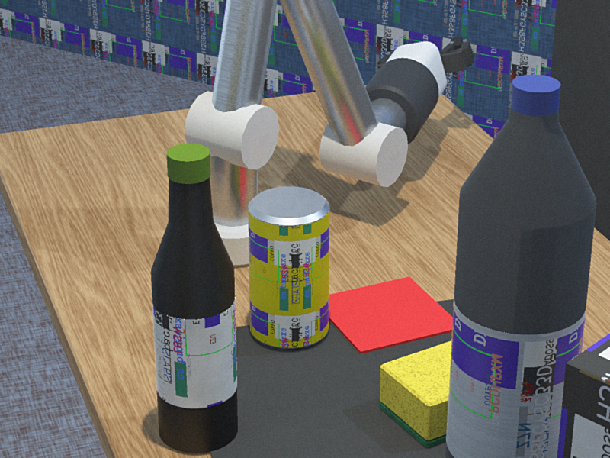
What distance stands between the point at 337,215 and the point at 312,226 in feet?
0.907

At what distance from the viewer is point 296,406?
1.181 metres

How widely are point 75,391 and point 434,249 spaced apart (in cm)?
161.4

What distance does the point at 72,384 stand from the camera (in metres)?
2.926

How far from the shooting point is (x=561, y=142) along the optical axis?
3.121 ft

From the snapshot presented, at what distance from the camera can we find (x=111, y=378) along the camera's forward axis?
1.219m

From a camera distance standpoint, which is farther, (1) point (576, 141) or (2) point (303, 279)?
(1) point (576, 141)

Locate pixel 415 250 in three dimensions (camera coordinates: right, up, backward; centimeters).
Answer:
(10.3, -2.0, -141.4)

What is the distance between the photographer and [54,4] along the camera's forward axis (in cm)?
448.2

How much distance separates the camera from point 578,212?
37.50 inches

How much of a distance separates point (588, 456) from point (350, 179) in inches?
28.06

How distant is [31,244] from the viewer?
142.4 centimetres

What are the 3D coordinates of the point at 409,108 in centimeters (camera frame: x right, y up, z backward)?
(10.2, 11.8, -148.2)

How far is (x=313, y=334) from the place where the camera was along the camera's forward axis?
4.104 feet

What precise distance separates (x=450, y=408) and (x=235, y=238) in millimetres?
376

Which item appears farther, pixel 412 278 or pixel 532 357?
pixel 412 278

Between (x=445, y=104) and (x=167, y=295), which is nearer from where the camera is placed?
(x=167, y=295)
